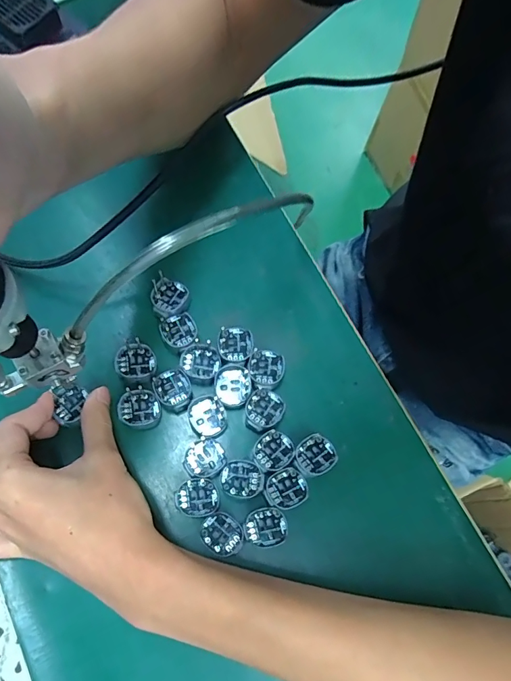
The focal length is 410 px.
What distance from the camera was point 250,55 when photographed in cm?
32.6

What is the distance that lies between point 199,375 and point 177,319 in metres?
0.04

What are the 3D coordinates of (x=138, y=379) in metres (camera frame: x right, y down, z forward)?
(-0.082, 0.030, 0.280)

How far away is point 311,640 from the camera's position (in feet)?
0.57

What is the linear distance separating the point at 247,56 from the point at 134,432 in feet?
0.86

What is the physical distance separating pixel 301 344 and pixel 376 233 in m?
0.24

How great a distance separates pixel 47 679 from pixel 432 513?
26.9 centimetres

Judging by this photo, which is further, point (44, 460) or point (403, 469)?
point (403, 469)

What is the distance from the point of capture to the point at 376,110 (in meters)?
1.39

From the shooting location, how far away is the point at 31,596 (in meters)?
0.22

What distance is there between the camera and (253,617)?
0.588ft

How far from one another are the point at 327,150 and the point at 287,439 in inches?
49.55

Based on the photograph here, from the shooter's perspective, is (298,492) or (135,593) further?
(298,492)

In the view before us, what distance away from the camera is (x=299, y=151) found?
1323mm

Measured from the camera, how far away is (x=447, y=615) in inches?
8.23

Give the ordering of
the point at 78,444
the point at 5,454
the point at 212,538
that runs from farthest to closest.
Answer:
the point at 78,444, the point at 212,538, the point at 5,454

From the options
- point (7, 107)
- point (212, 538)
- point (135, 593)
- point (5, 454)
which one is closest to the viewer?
point (7, 107)

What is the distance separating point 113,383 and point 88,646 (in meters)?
0.17

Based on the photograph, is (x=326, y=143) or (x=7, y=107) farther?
(x=326, y=143)

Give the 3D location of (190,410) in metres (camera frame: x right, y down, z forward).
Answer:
(-0.046, 0.051, 0.275)

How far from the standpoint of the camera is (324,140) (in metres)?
1.35

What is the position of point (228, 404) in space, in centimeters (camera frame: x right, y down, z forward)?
(-1.9, 4.7, 27.9)

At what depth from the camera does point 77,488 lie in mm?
201
